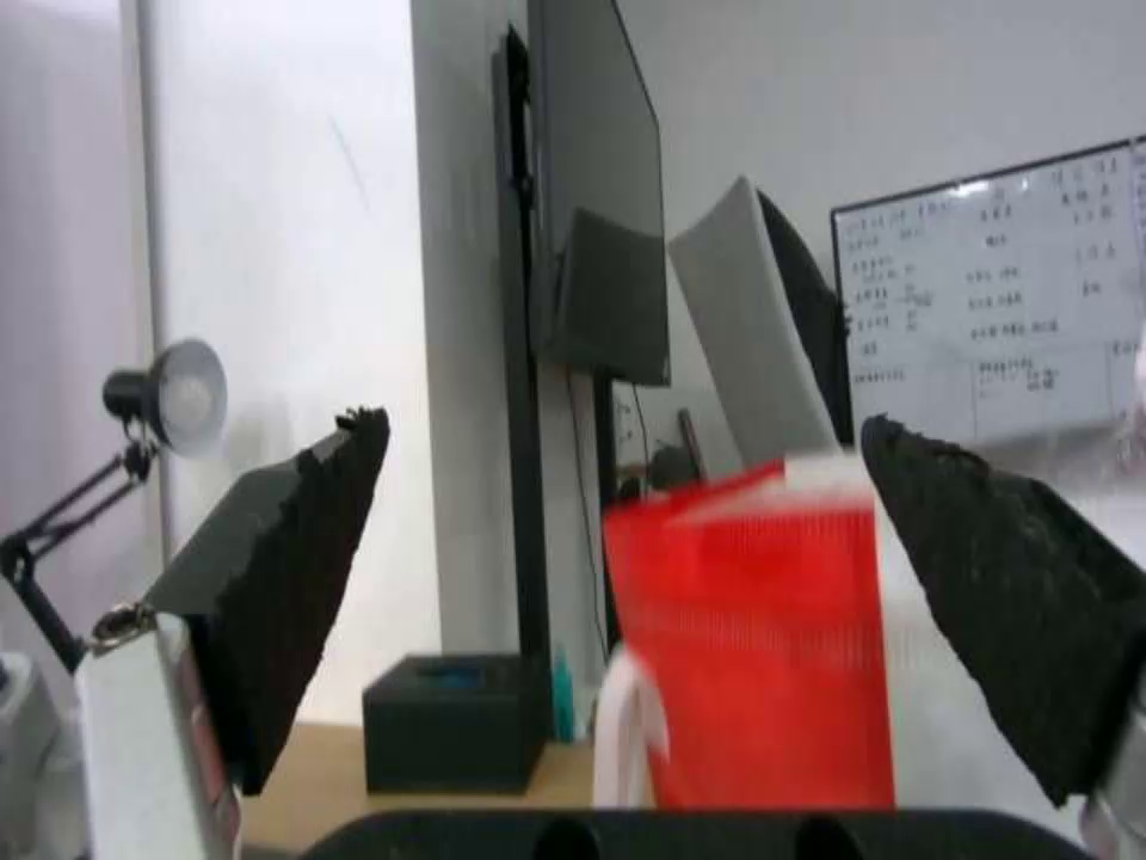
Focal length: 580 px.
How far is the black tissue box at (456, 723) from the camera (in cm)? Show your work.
Real size: about 23.5 cm
Endpoints: (363, 723), (548, 723)
Size in the image = 548 - 363 = 185 px
Distance from the camera = focal length * real size / size in the image = 580 * 23.5 / 185 = 73.7 cm
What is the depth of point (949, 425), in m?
2.37
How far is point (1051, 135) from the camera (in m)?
2.31
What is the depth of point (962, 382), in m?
2.33
